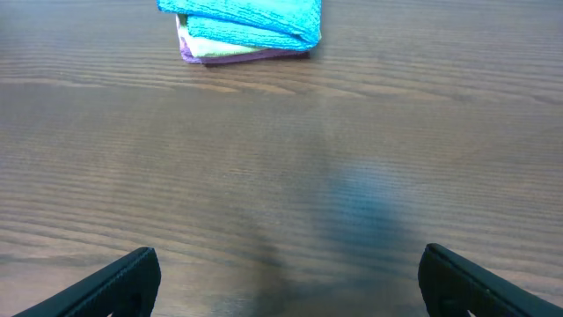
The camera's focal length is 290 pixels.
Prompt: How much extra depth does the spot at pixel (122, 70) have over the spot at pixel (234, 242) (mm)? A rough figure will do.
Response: About 130 mm.

